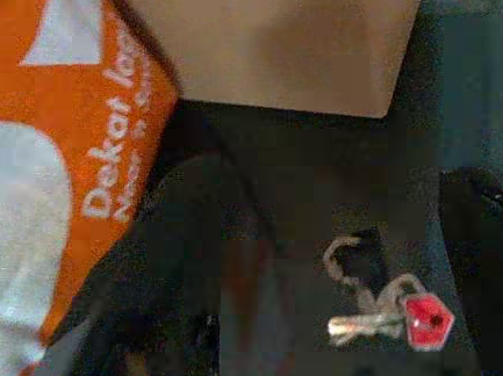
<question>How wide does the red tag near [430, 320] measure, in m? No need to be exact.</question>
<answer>A grasp on the red tag near [430, 320] requires a jaw opening of about 0.02 m.</answer>
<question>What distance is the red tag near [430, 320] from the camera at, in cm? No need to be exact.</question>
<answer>The red tag near [430, 320] is at a depth of 19 cm.</answer>
